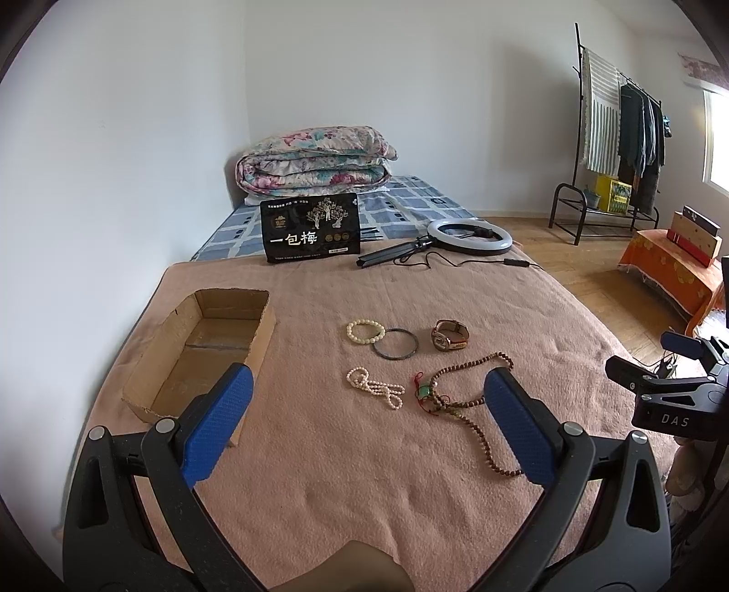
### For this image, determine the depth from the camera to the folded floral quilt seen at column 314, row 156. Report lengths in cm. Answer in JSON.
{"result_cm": 115.7}

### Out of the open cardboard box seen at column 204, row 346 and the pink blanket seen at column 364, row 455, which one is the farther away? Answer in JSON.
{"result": "open cardboard box"}

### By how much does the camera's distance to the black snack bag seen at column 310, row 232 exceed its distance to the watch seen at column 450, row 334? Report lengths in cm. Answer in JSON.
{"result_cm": 21.4}

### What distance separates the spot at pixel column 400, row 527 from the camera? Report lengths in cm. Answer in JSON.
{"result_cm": 20.1}

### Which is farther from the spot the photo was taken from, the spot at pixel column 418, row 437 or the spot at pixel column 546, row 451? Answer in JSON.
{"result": "spot at pixel column 418, row 437"}

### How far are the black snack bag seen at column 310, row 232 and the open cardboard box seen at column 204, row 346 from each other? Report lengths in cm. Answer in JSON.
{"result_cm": 36.4}

